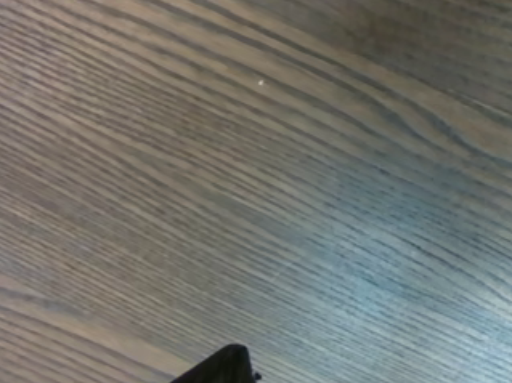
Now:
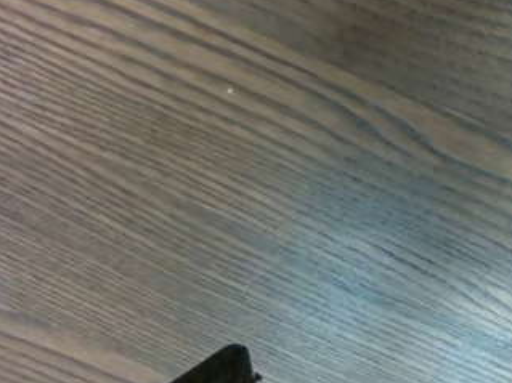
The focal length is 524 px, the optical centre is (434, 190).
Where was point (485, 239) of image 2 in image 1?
out of view
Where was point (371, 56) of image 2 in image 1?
[403, 49]
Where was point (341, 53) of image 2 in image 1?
[372, 45]
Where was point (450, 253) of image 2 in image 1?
[478, 248]
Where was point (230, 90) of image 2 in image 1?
[261, 82]
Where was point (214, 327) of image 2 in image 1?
[241, 318]
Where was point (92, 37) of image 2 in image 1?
[126, 29]
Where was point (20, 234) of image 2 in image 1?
[54, 223]
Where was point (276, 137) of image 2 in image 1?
[306, 129]
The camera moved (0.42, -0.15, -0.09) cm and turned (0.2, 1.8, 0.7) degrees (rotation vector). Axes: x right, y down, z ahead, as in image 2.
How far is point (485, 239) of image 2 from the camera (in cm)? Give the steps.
In image 1: out of view, so can't triangulate
Depth by eye: about 18.3 cm
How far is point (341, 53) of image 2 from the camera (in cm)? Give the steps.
In image 1: (372, 45)
Lens distortion: small
With the camera's turn undone = (372, 45) rotated by (-0.2, -1.8, -0.7) degrees = (354, 47)
Disparity in x = 354 - 341 = 13 px
Pixels from centre = 354 - 434 = -80 px
Depth = (focal length * move right - pixels from centre * move ahead) / disparity = (524 * 0.42 - (-80) * (-0.09)) / 13 = (220.08 - 7.2) / 13 = 212.88 / 13 = 16.4 cm
